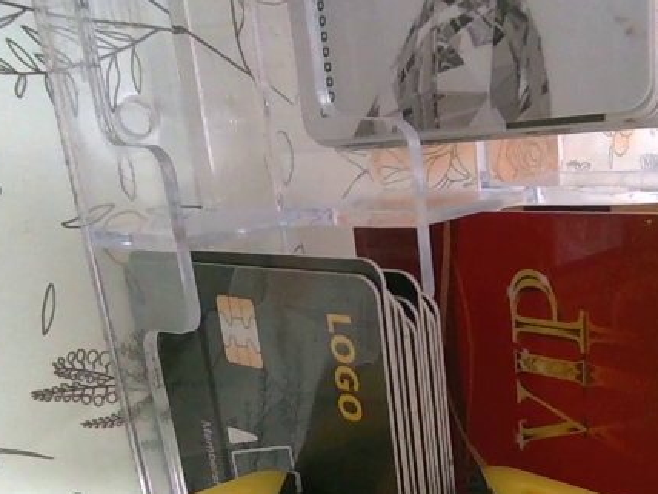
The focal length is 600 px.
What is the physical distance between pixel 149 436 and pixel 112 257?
35mm

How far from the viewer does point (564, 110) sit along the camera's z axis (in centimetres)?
6.6

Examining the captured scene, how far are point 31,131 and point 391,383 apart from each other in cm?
7.1

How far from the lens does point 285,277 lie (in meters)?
0.079

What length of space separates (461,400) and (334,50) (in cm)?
5.6

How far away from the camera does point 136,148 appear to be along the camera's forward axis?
0.110m

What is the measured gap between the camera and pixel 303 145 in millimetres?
129

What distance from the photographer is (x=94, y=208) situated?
0.352 feet

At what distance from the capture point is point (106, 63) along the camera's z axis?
0.349ft

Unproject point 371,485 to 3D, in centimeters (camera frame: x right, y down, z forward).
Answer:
(0.6, 3.2, 8.0)

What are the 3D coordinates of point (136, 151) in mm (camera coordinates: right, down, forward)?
(-34, -17, 110)

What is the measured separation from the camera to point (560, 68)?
65 mm

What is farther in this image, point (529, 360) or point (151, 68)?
point (151, 68)

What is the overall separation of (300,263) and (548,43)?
0.039 meters

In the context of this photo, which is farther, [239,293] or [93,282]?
[93,282]

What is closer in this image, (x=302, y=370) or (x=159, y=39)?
(x=302, y=370)

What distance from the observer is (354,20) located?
3.30 inches

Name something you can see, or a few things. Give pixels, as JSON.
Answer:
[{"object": "clear rack", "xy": [112, 222]}]
